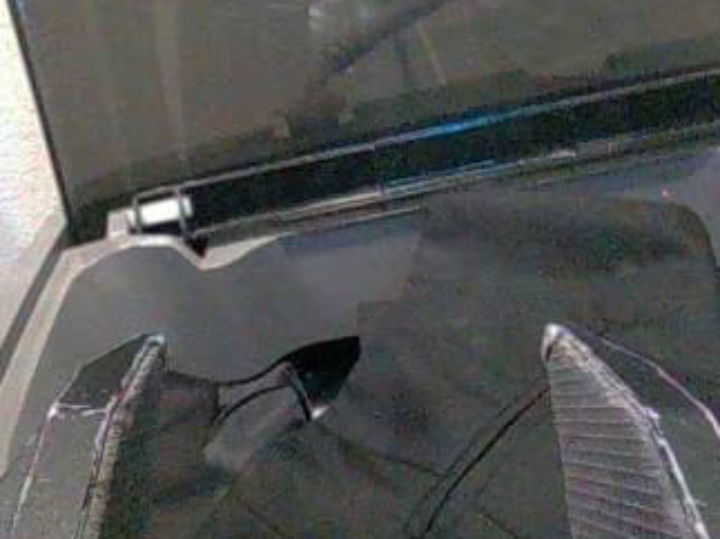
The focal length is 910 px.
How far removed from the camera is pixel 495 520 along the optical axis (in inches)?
10.73

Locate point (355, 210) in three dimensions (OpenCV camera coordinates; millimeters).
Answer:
(-3, -30, 459)

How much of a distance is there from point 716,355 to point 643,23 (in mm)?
219

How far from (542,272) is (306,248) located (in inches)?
4.87

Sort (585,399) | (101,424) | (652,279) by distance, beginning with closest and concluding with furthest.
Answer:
(101,424), (585,399), (652,279)

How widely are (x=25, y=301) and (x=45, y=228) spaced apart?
8.4 cm

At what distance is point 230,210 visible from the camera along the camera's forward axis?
462 mm

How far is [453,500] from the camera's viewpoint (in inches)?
11.18

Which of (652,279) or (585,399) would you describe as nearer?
(585,399)

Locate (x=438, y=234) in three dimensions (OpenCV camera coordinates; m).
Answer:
(0.035, -0.016, 0.429)

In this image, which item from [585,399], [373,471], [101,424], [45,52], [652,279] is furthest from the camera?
[45,52]

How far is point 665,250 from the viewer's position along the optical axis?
0.361 metres

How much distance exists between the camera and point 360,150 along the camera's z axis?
1.527 ft

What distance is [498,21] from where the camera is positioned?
0.475 metres

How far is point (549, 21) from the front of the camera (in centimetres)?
47.7

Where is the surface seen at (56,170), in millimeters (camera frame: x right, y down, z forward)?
(-159, -52, 462)

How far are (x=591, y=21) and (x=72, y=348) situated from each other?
12.00 inches

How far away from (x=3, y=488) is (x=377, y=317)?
0.334m

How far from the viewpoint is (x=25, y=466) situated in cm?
7.9

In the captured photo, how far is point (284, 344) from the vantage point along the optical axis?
46.3cm

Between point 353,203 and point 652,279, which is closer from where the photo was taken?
point 652,279

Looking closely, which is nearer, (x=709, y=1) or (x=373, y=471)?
(x=373, y=471)

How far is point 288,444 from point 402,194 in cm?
17.2
